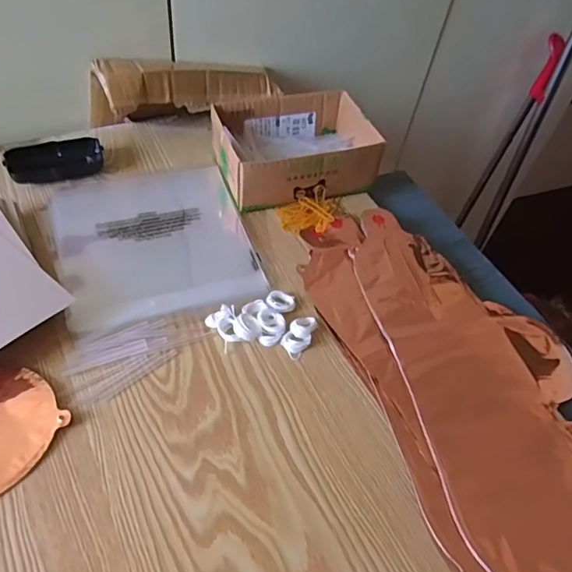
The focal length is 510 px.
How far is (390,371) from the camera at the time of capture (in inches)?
19.25

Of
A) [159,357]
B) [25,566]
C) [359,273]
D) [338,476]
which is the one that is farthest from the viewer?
[359,273]

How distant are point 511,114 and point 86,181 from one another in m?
0.962

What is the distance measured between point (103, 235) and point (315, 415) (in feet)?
1.006

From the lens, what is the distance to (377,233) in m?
0.598

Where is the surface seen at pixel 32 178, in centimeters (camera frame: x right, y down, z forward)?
(-30.3, -12.8, 60.3)

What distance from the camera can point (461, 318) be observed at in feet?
1.735

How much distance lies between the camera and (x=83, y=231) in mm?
570

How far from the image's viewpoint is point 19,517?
377mm

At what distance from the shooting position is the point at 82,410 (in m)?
0.435

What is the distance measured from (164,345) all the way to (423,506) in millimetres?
270

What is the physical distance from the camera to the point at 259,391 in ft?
1.526

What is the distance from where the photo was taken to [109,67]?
641 millimetres

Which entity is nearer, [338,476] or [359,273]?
[338,476]

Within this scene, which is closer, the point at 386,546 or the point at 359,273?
the point at 386,546

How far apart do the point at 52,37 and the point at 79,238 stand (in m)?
0.314

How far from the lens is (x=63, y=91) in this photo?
70.3cm

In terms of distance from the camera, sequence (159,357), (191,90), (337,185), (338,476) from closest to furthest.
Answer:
(338,476), (159,357), (337,185), (191,90)

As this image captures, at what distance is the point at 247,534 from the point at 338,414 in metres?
0.132

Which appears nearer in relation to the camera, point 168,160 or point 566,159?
point 168,160

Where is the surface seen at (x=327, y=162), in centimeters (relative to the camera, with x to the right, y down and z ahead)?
(4.8, -14.4, 60.0)

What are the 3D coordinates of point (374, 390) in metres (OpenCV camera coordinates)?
(0.083, 0.098, 0.476)

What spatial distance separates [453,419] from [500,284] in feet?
0.666
